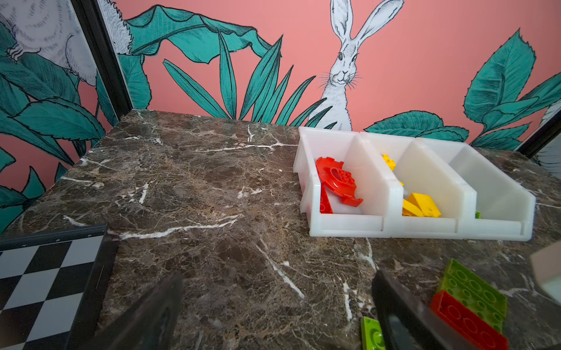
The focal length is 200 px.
To line up with the narrow lime green brick at (372, 339), the gripper should sidestep right.
To be horizontally centred in the photo, the yellow lego at (421, 201) would need to move left.
With the narrow lime green brick at (372, 339) as reference, camera depth of the yellow lego at (421, 201): farther.
